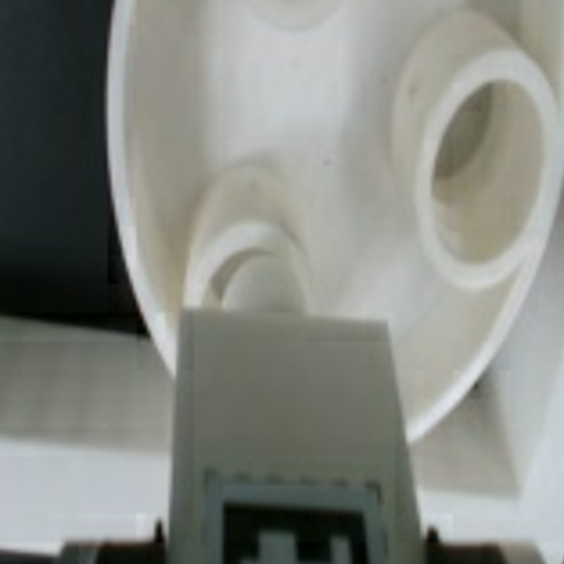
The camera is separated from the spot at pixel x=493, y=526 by 6.4 inches.
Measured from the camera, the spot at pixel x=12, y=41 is 5.4 inches away.
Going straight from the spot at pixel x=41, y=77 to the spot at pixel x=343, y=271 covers 3.4 inches.
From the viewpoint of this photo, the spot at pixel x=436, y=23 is 5.7 inches away.
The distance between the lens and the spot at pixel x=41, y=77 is 5.5 inches.
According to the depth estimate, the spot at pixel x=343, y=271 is 6.4 inches from the camera.
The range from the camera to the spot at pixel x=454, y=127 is 6.1 inches.
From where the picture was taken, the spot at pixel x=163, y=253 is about 5.8 inches away.
